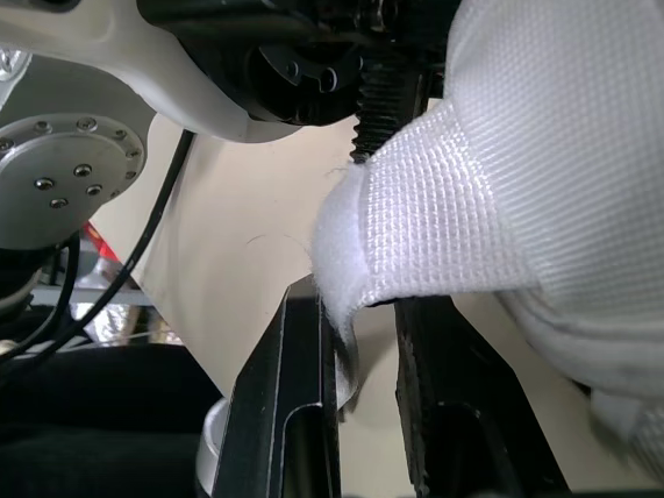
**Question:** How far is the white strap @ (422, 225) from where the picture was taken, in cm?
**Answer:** About 5.5 cm

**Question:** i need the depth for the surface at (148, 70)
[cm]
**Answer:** About 7.5 cm

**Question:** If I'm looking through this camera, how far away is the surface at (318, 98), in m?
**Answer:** About 0.094 m

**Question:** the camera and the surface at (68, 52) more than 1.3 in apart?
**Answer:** Yes

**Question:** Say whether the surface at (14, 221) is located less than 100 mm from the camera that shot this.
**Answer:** No

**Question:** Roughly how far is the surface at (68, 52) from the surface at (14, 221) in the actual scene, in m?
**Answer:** About 0.099 m

